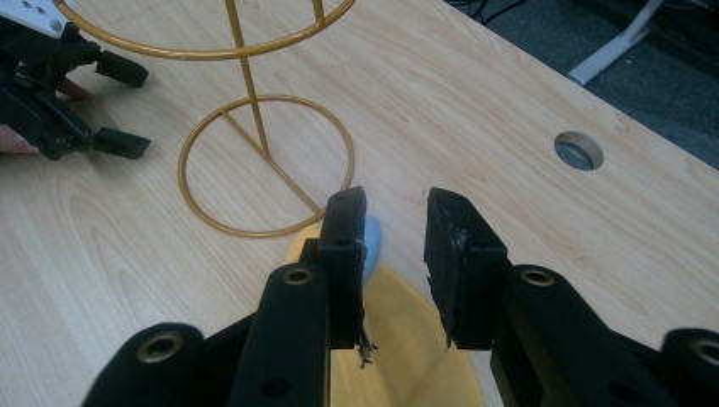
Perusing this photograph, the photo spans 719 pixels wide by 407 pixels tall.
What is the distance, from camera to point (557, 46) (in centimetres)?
140.0

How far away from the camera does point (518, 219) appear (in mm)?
328

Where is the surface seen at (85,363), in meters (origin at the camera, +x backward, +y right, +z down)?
(-0.253, -0.189, 0.111)

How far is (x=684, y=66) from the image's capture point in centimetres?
135.9

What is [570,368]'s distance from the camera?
0.050 m

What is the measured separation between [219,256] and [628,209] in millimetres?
367

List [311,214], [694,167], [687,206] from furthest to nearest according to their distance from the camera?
[694,167] > [687,206] > [311,214]

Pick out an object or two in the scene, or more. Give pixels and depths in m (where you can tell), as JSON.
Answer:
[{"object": "hat", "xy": [407, 338], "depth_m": 0.260}, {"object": "ear", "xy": [373, 243]}]

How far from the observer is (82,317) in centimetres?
26.8

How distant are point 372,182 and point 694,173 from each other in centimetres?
32.1

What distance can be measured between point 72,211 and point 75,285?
0.225 feet

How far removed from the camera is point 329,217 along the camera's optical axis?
0.088 m

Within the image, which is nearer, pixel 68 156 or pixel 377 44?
pixel 68 156

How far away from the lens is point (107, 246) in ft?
0.966

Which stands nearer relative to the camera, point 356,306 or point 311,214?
point 356,306

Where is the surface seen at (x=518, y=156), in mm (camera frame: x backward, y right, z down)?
(-362, 158, -47)

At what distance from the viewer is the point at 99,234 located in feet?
0.982

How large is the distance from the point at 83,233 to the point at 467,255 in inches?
13.12
